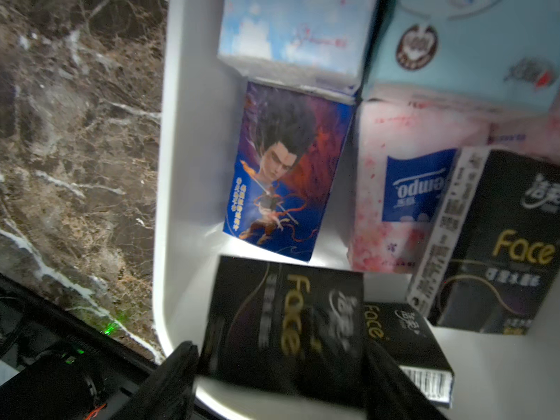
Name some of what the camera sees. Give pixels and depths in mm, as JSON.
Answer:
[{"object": "black pack", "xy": [280, 312], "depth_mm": 80}]

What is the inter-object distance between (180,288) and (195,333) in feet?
0.080

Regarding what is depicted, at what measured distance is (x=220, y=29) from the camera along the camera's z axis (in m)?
0.083

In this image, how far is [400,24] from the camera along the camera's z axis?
70mm

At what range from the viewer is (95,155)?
169 mm

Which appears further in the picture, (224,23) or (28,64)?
(28,64)

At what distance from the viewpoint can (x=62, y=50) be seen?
158 mm

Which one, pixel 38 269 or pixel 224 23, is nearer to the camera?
pixel 224 23

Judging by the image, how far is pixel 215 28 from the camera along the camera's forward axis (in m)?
0.082

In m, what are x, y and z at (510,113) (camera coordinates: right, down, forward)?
(0.070, -0.027, 0.074)

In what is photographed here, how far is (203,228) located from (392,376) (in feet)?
0.291

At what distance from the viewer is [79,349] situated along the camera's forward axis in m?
0.202

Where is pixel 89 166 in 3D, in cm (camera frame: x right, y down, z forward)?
(-14.1, -3.0, 17.2)

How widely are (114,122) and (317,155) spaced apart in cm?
14.5

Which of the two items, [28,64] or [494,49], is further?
[28,64]

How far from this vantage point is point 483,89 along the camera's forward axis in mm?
68

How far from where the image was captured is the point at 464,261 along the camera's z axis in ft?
0.279

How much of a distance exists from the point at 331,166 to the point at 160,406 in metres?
0.100
